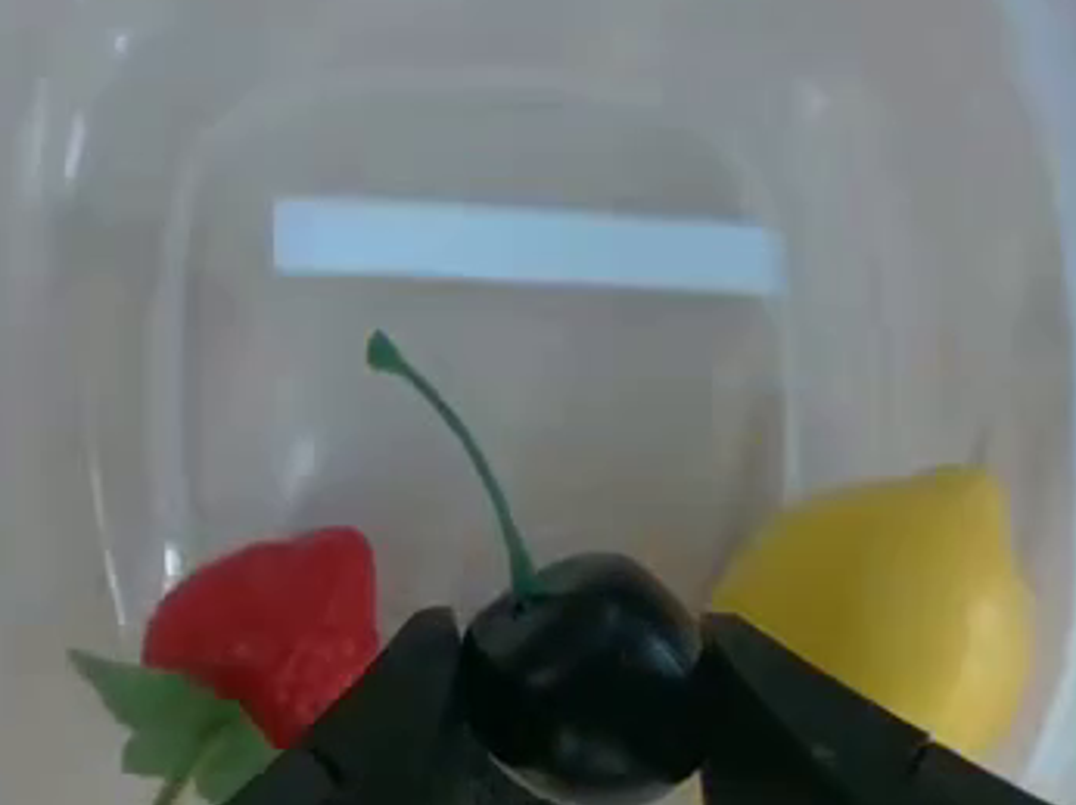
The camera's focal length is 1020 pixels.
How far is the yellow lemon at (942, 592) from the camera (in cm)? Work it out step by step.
Physical span ~ 3.6 cm
Endpoints: (794, 507), (1031, 644)
Span in pixels = sqrt((1031 - 794)**2 + (644 - 507)**2) = 274 px
Depth = focal length * physical span / span in pixels = 1020 * 3.6 / 274 = 13.4 cm
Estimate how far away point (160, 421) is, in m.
0.161
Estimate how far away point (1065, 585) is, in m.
0.189
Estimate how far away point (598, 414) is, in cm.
17.2
